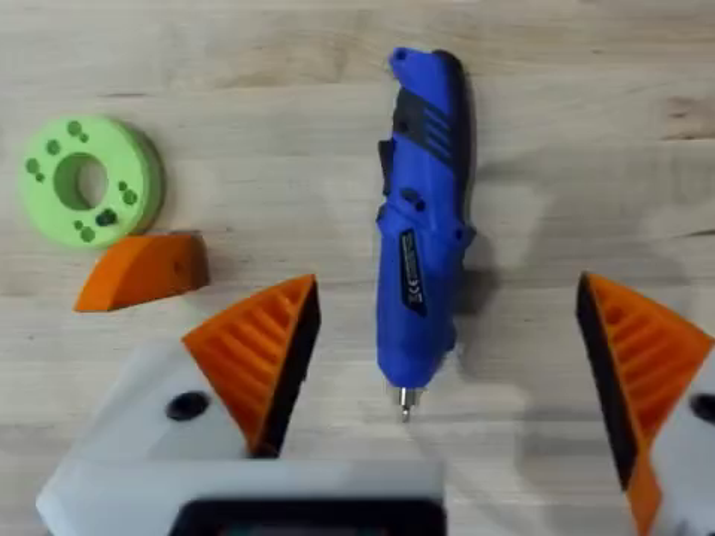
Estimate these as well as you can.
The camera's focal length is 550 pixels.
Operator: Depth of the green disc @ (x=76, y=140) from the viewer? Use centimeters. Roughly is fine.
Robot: Roughly 35 centimeters.
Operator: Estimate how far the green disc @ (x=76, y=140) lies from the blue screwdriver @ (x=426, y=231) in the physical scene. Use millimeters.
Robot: Roughly 237 millimeters.
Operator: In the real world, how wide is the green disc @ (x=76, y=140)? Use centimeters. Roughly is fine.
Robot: Roughly 9 centimeters.
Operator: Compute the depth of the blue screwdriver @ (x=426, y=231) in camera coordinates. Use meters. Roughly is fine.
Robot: Roughly 0.32 meters.
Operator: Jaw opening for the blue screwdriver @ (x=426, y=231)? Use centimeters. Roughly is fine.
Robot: Roughly 6 centimeters.
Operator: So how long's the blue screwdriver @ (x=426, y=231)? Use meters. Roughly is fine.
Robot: Roughly 0.20 meters.
